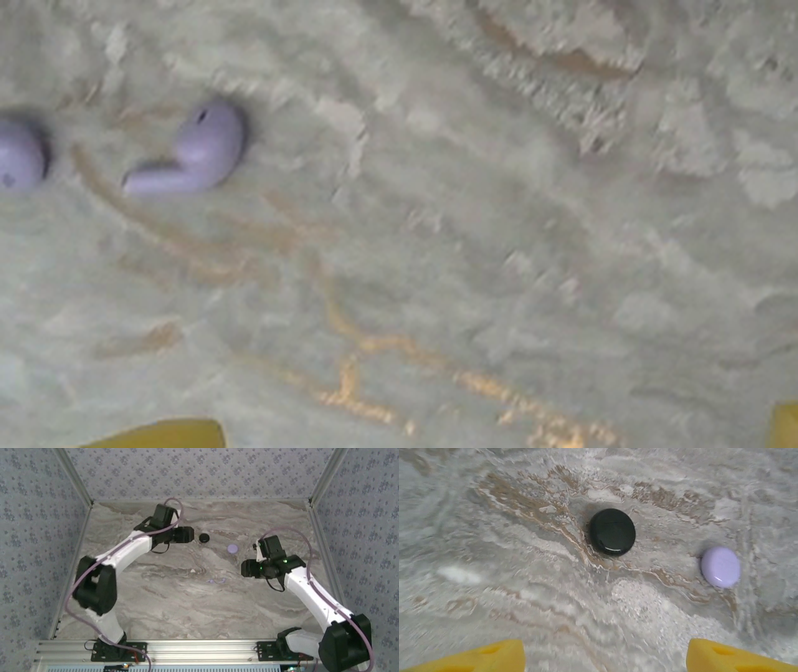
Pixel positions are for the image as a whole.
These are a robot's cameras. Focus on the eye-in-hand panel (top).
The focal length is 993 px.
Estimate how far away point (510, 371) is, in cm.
21.2
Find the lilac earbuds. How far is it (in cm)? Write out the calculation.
Position in the image: (190, 150)
Edge pixels: (157, 194), (244, 113)
Size in the image = sqrt((244 - 157)^2 + (194 - 113)^2) = 119 px
Physical size: about 2.8 cm
Depth = focal length * physical size / size in the image = 993 * 2.8 / 119 = 23.4 cm
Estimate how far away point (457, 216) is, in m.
0.216
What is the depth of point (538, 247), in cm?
21.1
